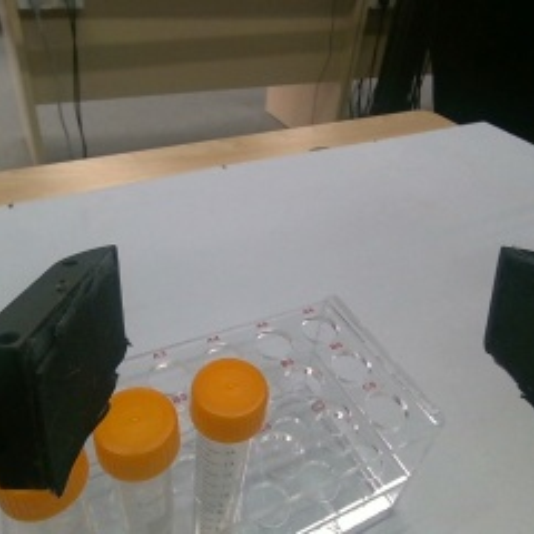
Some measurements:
the orange cap located at 230,388 real width: 19 millimetres
